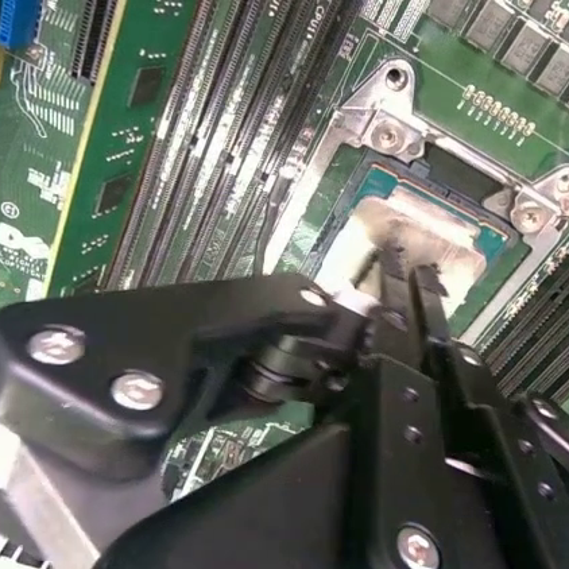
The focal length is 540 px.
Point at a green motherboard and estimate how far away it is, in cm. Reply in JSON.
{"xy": [127, 144], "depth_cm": 12.9}
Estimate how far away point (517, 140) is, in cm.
14.4
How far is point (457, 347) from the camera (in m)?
0.130
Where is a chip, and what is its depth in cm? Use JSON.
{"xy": [115, 189], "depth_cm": 13.6}
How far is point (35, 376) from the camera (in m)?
0.062
